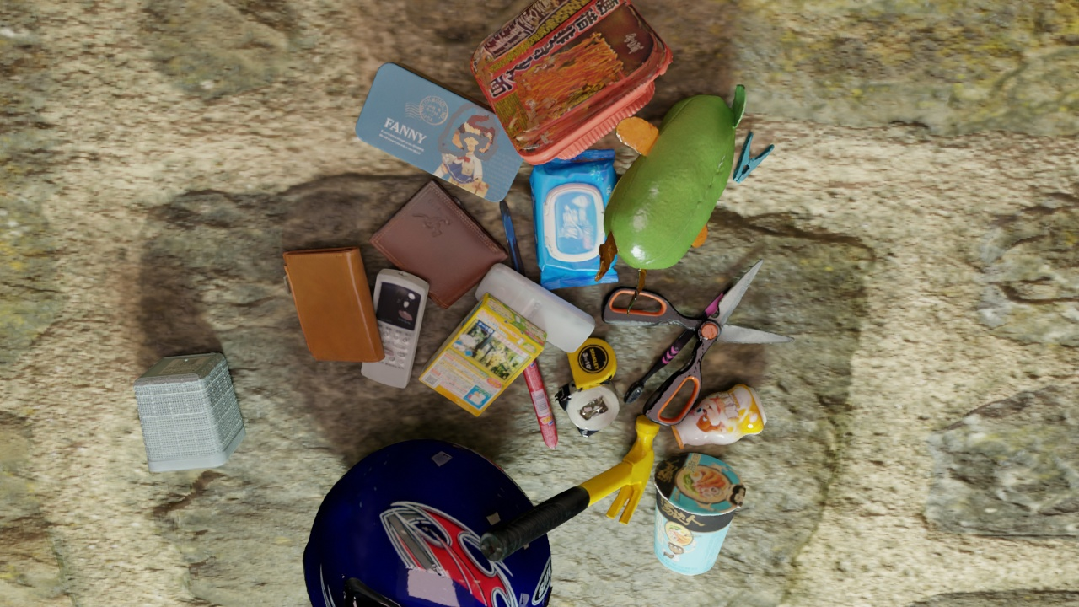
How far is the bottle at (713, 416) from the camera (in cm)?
92.6
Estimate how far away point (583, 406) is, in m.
0.916
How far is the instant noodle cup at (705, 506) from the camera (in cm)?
95.6
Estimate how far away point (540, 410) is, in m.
0.925
